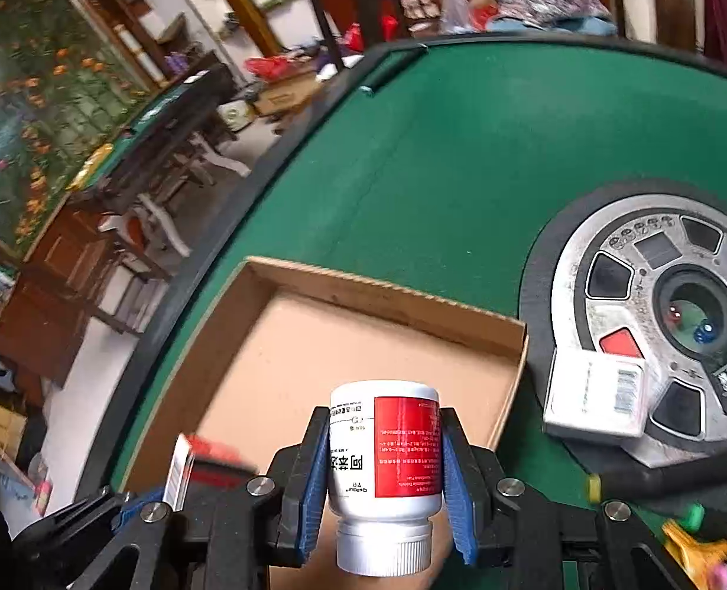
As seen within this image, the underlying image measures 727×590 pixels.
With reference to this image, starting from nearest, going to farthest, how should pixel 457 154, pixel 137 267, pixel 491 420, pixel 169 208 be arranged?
pixel 491 420, pixel 457 154, pixel 137 267, pixel 169 208

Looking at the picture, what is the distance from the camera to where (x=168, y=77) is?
7.882 ft

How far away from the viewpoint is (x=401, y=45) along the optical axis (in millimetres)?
490

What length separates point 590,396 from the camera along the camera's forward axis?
137 mm

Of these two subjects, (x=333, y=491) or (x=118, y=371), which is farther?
(x=118, y=371)

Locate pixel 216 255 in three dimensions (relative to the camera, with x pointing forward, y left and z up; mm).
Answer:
(353, 152, 42)

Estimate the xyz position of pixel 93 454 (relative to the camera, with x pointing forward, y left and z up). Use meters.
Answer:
(0.282, 0.293, -0.162)

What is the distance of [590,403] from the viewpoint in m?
0.135

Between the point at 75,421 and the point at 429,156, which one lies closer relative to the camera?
the point at 429,156

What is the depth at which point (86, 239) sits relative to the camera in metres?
2.055

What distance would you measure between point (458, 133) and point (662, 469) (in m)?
0.310

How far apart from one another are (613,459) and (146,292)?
2267 mm

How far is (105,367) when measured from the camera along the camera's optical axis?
1727 millimetres

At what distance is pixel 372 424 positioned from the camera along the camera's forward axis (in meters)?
0.095

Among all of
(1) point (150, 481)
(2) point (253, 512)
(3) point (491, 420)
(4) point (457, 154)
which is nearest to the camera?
(2) point (253, 512)

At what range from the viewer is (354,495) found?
0.088 metres

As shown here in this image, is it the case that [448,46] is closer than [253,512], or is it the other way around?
[253,512]

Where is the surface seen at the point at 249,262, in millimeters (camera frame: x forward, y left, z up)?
(266, 86, 25)

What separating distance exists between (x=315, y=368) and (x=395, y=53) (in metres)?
0.507

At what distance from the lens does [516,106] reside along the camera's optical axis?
30.4 cm

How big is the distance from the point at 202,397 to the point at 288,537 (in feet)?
0.709

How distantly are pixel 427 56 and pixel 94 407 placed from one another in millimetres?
2225

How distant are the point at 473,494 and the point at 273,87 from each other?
261.0cm
